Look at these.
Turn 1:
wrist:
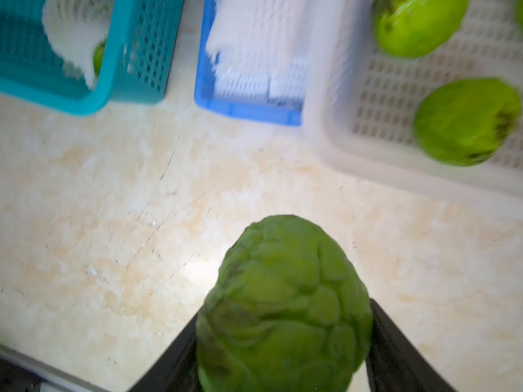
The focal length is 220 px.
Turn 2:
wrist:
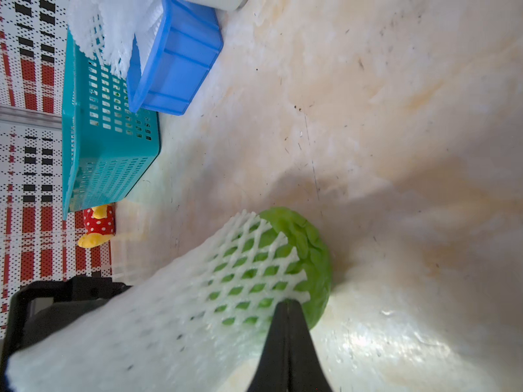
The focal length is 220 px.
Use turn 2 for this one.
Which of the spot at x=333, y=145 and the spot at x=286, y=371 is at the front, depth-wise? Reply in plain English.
Looks like the spot at x=286, y=371.
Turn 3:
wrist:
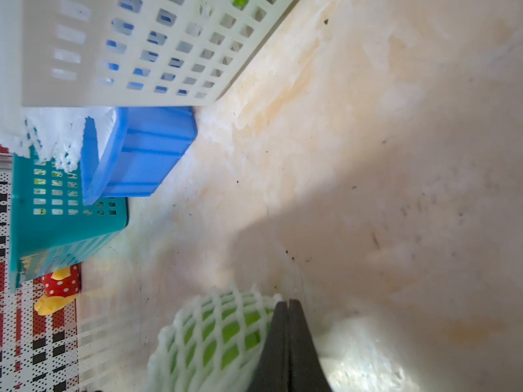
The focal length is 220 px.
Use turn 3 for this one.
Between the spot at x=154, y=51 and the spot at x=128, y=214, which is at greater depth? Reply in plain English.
The farther one is the spot at x=128, y=214.
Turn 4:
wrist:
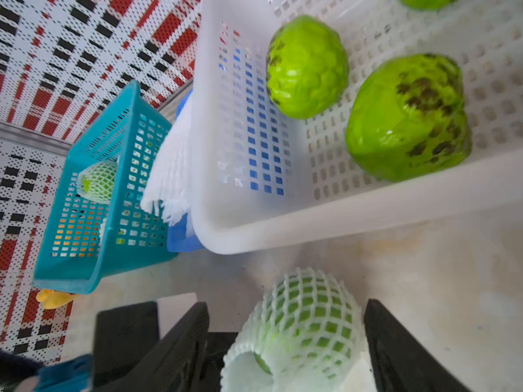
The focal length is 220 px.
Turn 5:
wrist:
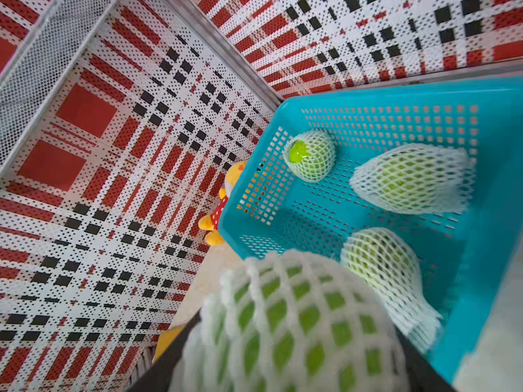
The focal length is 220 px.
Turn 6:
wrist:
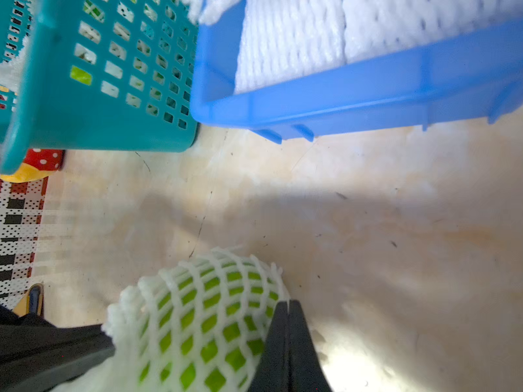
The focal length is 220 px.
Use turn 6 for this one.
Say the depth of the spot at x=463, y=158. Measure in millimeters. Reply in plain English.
86 mm.
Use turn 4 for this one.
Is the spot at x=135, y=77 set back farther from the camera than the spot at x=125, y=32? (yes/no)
yes
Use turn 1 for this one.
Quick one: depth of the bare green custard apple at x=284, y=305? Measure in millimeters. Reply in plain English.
I'd estimate 64 mm.
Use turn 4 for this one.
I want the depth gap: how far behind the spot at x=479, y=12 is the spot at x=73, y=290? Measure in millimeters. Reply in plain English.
The spot at x=73, y=290 is farther by 133 mm.
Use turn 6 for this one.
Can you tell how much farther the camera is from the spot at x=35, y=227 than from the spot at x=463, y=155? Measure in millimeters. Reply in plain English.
Approximately 461 mm.
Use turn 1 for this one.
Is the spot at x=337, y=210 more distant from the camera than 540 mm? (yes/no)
no
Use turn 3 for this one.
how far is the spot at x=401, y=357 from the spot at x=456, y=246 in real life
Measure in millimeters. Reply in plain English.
49 mm
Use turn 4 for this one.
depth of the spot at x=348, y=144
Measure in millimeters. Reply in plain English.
Roughly 139 mm.
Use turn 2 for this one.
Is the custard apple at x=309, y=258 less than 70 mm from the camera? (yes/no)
no
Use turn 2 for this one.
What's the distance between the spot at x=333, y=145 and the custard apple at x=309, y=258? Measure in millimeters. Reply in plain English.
Around 69 mm, point to point.
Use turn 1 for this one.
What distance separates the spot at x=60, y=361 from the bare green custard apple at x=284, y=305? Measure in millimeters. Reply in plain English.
Just about 474 mm.
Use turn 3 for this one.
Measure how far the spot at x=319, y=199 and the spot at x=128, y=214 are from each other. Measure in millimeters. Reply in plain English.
Just about 314 mm.
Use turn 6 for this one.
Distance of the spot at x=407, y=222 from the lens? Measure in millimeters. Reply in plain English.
98 mm or so.
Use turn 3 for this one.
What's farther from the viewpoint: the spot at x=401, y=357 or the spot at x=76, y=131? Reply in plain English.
The farther one is the spot at x=76, y=131.
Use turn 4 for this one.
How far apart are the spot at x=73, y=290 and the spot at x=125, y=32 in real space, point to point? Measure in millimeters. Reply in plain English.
Around 417 mm, point to point.
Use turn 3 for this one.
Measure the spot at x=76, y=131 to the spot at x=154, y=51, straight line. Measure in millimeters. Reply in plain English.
131 mm or so.
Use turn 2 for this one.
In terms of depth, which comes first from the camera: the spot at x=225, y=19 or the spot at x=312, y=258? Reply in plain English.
It looks like the spot at x=312, y=258 is nearer.
